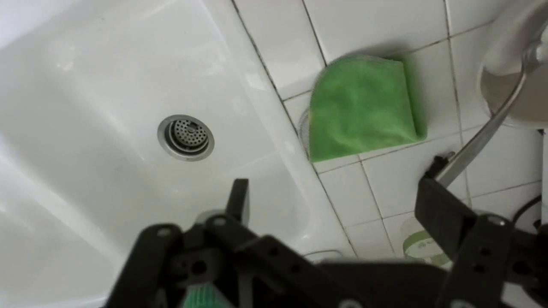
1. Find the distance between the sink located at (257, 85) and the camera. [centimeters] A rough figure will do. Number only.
33
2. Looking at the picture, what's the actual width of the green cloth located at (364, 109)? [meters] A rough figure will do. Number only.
0.11
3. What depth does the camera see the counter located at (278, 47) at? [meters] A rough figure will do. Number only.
0.30
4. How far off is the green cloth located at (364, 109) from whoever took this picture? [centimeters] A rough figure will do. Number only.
31
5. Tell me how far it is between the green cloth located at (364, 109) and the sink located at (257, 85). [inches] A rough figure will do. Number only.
4
